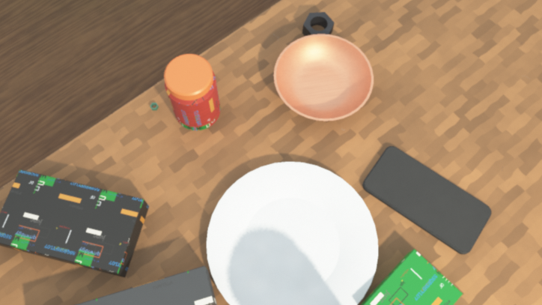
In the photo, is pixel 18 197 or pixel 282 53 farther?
pixel 282 53

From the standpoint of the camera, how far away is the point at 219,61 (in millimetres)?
697

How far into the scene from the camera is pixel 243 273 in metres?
0.581

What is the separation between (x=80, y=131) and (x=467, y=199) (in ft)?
3.654

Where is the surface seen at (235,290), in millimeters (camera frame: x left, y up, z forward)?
(41, -158, 569)

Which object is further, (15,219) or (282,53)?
(282,53)

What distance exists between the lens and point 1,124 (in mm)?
1403

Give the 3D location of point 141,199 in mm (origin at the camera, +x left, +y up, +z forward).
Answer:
(154, -56, 585)

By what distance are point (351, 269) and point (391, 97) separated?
9.60 inches

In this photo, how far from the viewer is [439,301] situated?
1.817 feet

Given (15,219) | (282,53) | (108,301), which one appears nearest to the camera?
(108,301)

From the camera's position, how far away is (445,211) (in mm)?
613

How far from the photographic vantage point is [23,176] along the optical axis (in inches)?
23.35

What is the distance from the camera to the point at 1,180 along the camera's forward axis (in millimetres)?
1341

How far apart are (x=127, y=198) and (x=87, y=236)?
61 mm

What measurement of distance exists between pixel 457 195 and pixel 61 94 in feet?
3.940

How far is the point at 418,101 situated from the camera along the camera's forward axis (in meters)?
0.679
